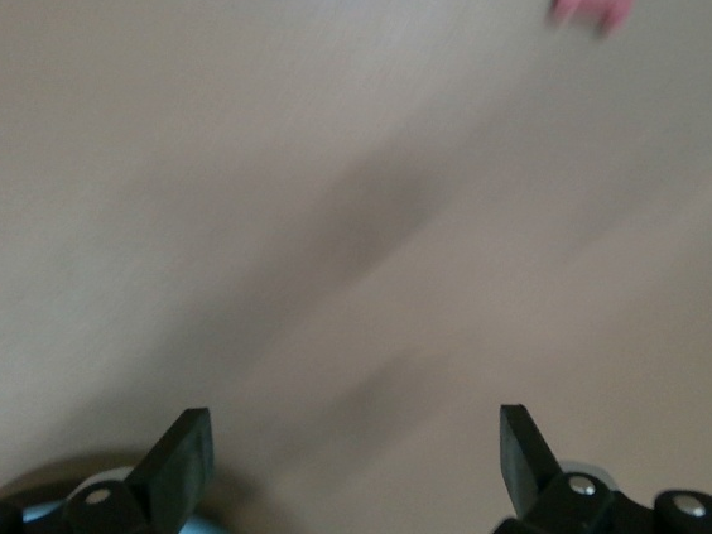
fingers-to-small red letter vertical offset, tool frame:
6.1 inches up
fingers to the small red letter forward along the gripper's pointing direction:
2.6 inches
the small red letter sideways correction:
3.9 inches to the right
